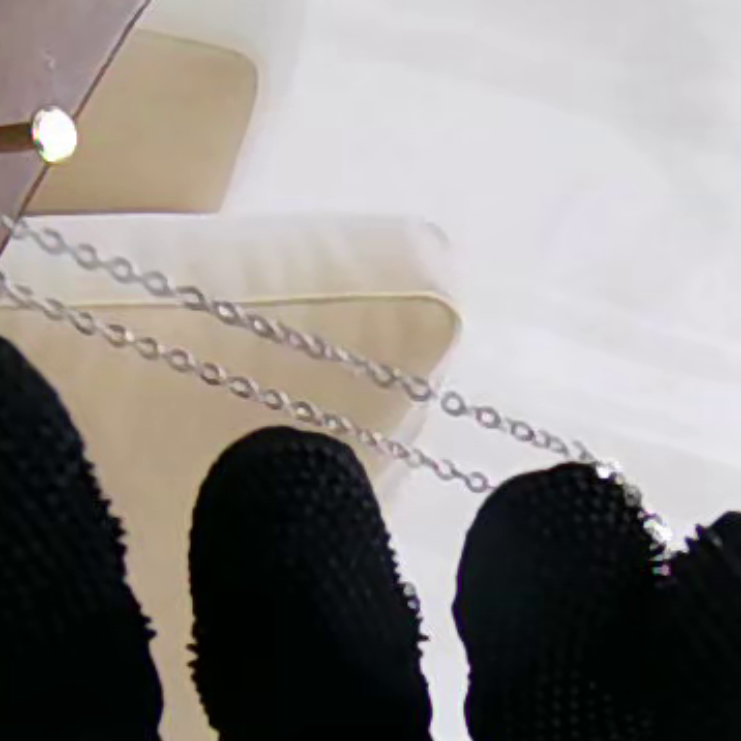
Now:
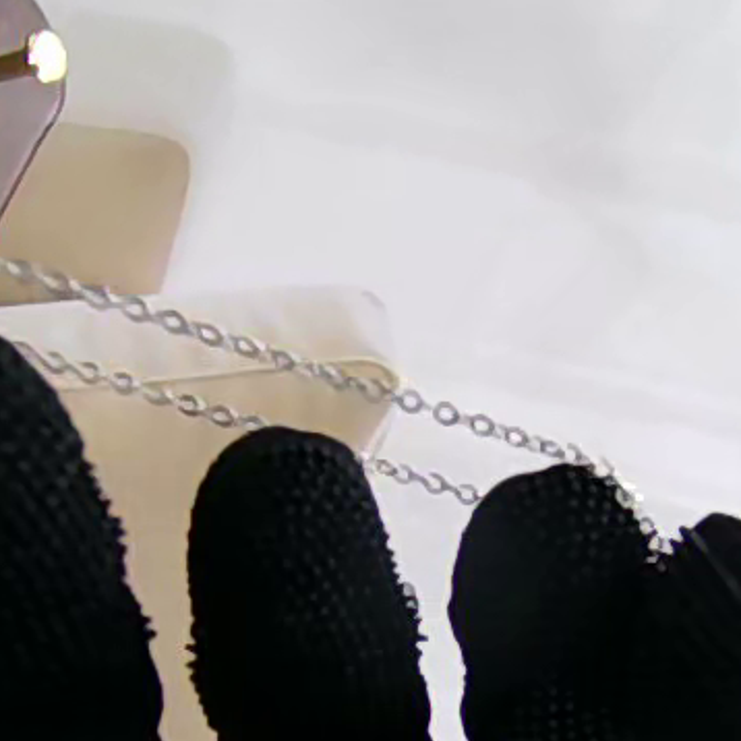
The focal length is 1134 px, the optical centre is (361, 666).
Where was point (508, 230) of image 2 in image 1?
[583, 172]
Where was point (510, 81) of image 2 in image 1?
[595, 16]
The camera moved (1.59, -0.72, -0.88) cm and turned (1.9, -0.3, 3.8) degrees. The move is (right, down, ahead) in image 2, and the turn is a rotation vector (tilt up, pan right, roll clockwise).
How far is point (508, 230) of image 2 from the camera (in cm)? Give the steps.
Same point in image 1: (583, 172)
Lens distortion: small
With the camera's turn undone = (583, 172) rotated by (-1.9, 0.3, -3.8) degrees = (554, 202)
Disparity in x = 554 - 508 = 46 px
Pixels from centre = 554 - 361 = 193 px
Depth = (focal length * move right - pixels from centre * move ahead) / disparity = (1134 * 1.59 - 193 * (-0.88)) / 46 = (1803.06 - (-169.84)) / 46 = 1972.9 / 46 = 42.9 cm
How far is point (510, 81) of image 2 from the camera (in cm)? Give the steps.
Same point in image 1: (595, 16)
Lens distortion: small
With the camera's turn undone = (595, 16) rotated by (-1.9, 0.3, -3.8) degrees = (555, 51)
Disparity in x = 555 - 510 = 45 px
Pixels from centre = 555 - 361 = 194 px
Depth = (focal length * move right - pixels from centre * move ahead) / disparity = (1134 * 1.59 - 194 * (-0.88)) / 45 = (1803.06 - (-170.72)) / 45 = 1973.78 / 45 = 43.9 cm
